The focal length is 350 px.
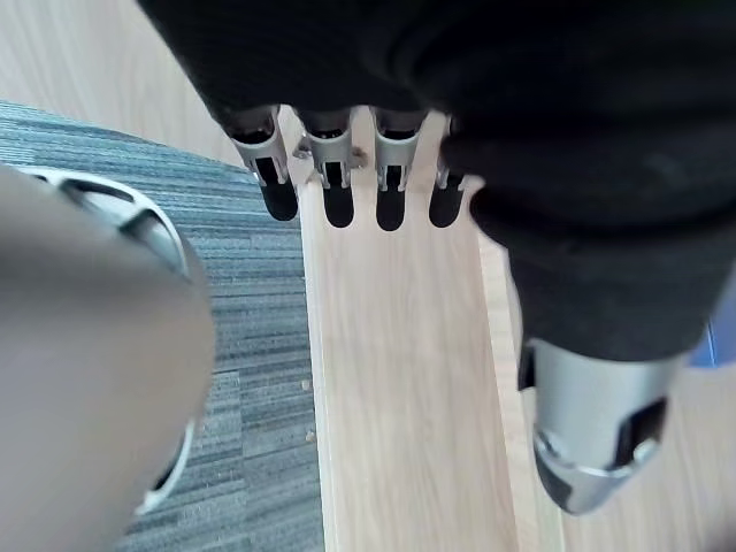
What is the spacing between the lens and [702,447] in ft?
0.909

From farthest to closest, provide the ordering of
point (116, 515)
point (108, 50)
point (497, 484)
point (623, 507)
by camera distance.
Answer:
point (497, 484), point (108, 50), point (623, 507), point (116, 515)

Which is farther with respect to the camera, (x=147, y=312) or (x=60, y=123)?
(x=60, y=123)

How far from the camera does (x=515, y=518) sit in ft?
2.270

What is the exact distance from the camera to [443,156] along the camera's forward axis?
6.4 centimetres

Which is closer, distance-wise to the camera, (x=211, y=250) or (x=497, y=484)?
(x=211, y=250)

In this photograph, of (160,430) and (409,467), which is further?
(409,467)

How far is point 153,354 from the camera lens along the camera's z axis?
10.6 cm

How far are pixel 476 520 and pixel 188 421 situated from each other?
0.707 m

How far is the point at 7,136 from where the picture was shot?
47.6 centimetres

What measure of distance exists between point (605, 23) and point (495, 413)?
76.9 centimetres

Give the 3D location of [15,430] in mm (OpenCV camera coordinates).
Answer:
(-78, 31, 74)

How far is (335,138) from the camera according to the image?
0.481 feet

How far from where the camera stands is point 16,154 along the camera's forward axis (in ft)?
1.573

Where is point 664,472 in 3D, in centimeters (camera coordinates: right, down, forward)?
(20.4, 13.2, 24.8)

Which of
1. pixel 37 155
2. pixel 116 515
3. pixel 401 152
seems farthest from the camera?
pixel 37 155

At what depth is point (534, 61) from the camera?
0.034 metres

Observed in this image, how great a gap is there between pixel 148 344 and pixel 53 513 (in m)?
0.044

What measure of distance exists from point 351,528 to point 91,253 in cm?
60.6

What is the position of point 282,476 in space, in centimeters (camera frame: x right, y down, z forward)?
(-15.9, 31.5, 58.0)

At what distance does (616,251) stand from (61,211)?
0.140m

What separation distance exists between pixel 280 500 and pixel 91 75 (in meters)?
0.636

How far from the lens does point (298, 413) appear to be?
0.607 m
